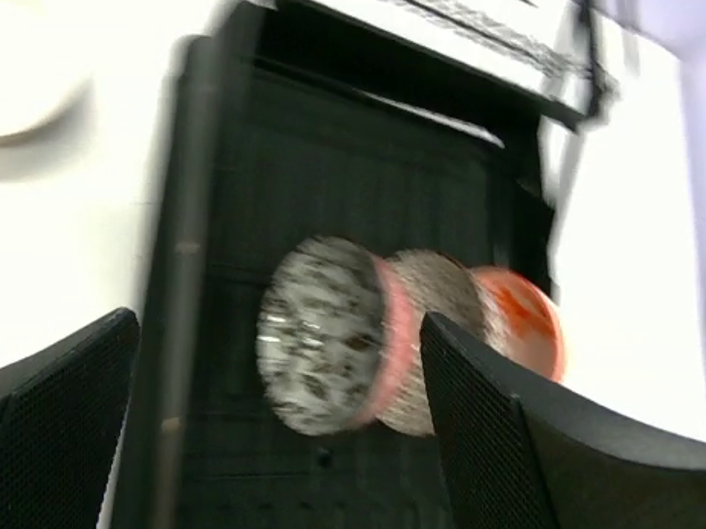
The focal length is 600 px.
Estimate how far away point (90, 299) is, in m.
0.38
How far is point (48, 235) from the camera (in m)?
0.38
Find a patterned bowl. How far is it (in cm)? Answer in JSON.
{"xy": [336, 308], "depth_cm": 37.9}
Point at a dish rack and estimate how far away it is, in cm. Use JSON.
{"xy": [325, 124], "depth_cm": 46.0}
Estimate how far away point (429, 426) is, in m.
0.36
